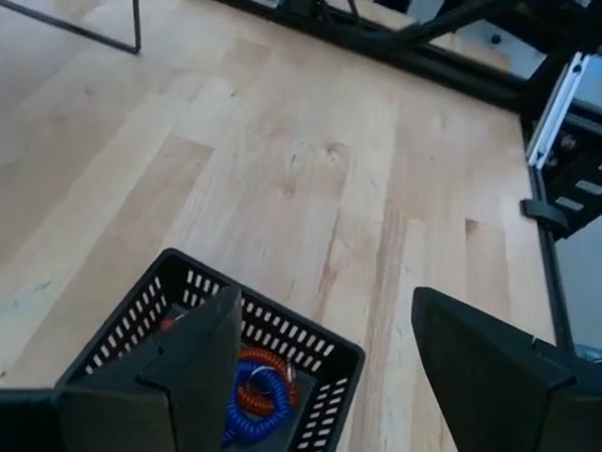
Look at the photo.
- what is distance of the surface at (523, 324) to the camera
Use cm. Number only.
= 38.8
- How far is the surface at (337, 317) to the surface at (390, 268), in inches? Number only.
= 3.1
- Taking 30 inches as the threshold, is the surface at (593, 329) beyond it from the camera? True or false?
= True
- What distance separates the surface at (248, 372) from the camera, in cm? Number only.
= 28.0
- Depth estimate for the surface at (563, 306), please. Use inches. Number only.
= 16.2
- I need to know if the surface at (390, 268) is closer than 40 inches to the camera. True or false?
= True
